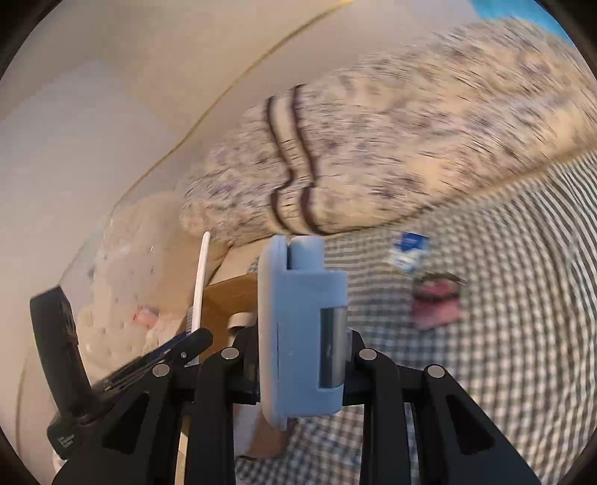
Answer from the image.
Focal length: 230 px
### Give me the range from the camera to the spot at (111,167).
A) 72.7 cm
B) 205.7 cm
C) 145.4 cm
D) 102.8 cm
D

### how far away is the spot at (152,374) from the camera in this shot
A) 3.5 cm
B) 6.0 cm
B

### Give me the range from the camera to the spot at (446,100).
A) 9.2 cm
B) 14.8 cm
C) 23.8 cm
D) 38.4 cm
D

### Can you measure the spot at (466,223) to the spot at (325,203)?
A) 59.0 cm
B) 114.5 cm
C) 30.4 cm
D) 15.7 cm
C

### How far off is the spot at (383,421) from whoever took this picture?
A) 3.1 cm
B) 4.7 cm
B

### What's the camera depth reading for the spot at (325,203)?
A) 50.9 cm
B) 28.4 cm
A

